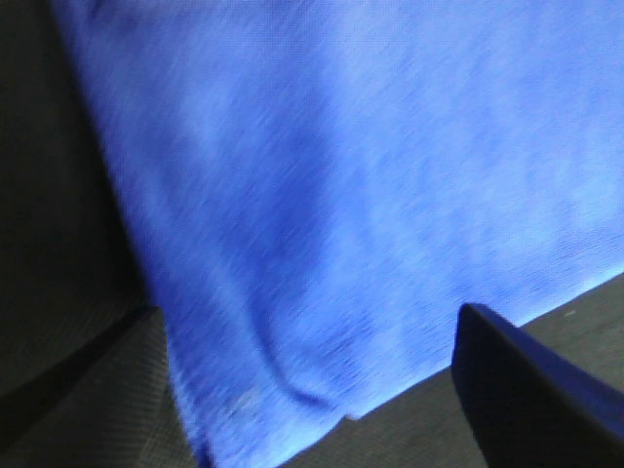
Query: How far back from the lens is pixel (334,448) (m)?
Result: About 0.182 meters.
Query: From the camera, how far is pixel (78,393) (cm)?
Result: About 7.8 centimeters.
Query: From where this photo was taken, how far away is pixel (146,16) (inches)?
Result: About 5.0 inches.
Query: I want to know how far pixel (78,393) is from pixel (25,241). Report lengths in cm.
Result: About 6.1 centimeters.
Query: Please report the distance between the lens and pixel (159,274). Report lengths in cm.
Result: About 13.6 centimeters.
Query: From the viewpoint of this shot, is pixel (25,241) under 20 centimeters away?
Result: Yes.
